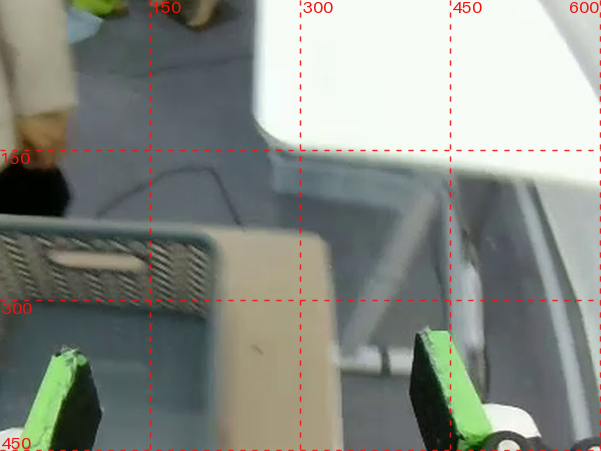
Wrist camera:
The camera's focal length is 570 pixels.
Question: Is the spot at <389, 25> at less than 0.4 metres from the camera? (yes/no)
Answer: no

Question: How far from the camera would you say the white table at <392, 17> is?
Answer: It's 0.93 metres away.

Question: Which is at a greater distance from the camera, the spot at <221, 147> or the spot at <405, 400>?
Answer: The spot at <221, 147> is more distant.

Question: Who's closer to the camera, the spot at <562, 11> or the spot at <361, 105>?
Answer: The spot at <361, 105> sits closer.

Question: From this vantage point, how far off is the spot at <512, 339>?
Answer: Approximately 1.63 metres.

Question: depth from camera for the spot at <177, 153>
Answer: 1.86 metres or so.

